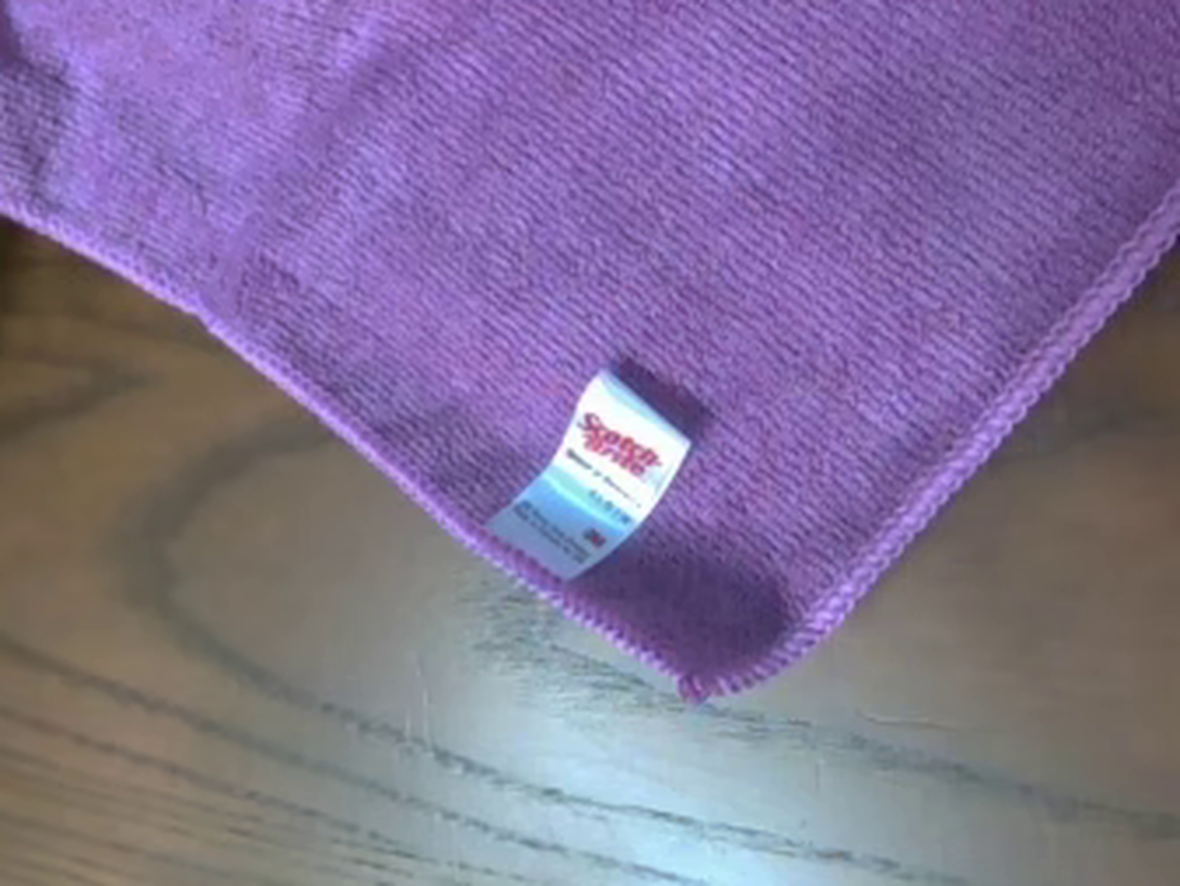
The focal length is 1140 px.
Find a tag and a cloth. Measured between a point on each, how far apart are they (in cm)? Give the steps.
Tag: at (582, 509), depth ≈ 20.6 cm
Cloth: at (775, 180), depth ≈ 18.7 cm
Difference across the image ≈ 6.2 cm
Depth difference = 20.6 - 18.7 = 1.9 cm
Total distance = √(difference across the image² + depth difference²) = √(6.2² + 1.9²) = 6.5 cm
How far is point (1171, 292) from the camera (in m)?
0.166
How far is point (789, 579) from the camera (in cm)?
19.1
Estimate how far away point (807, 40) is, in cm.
18.2
